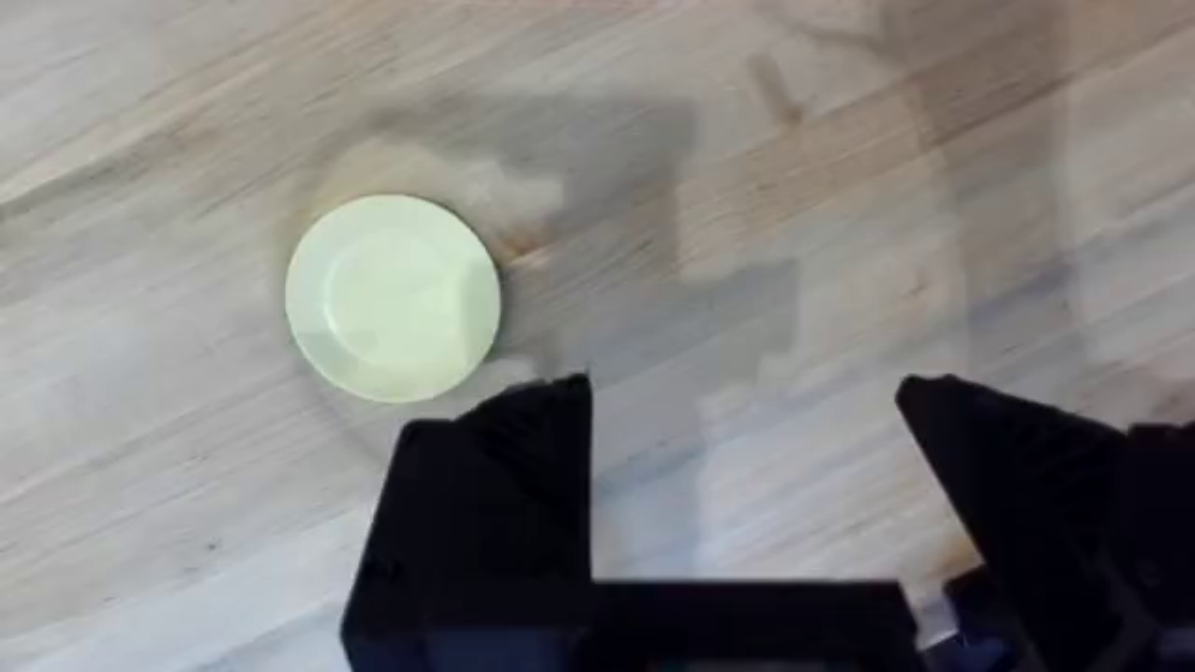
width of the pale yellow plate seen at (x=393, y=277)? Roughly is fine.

Roughly 115 millimeters.

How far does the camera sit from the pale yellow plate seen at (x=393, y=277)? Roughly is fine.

About 374 millimeters from the camera.

